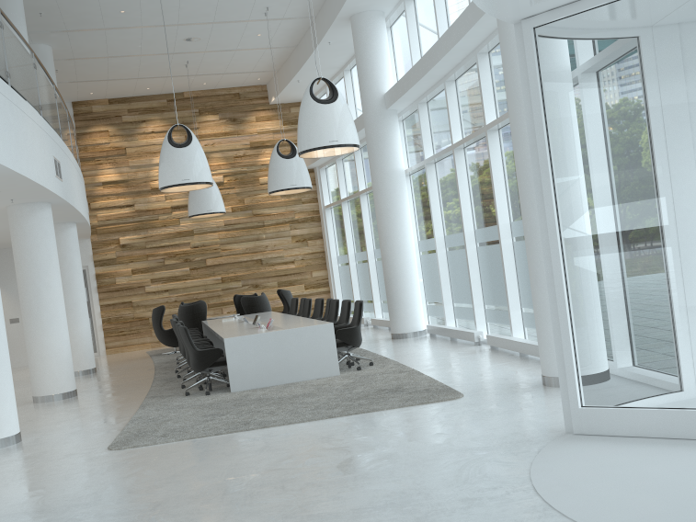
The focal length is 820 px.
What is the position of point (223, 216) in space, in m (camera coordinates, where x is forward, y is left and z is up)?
(22.09, 3.36, 1.20)

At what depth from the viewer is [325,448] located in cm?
672

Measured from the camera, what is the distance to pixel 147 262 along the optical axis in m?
21.7

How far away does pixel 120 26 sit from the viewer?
1600cm

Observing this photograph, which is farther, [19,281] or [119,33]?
[119,33]

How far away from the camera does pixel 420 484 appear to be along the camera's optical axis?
529 cm

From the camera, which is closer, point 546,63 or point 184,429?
point 546,63

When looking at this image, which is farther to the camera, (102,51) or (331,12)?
(102,51)

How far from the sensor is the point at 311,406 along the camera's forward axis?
29.1 feet

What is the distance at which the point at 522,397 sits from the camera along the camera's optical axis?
25.8 feet

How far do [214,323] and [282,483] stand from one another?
395 inches

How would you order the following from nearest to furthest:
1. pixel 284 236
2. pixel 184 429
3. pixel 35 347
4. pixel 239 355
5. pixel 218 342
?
pixel 184 429 < pixel 239 355 < pixel 35 347 < pixel 218 342 < pixel 284 236

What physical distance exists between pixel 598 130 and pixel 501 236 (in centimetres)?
576

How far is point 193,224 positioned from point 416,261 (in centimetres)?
847

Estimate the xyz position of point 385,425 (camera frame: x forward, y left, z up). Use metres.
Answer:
(7.35, -0.34, -1.49)

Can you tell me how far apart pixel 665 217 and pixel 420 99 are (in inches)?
368

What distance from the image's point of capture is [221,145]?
22.1 m

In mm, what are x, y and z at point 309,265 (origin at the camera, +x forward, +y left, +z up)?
(22474, 1065, -117)

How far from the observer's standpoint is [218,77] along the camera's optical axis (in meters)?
20.9

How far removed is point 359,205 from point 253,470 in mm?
14082

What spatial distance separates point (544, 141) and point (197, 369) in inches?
255

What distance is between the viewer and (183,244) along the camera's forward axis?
71.7 feet

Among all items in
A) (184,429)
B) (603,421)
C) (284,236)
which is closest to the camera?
(603,421)
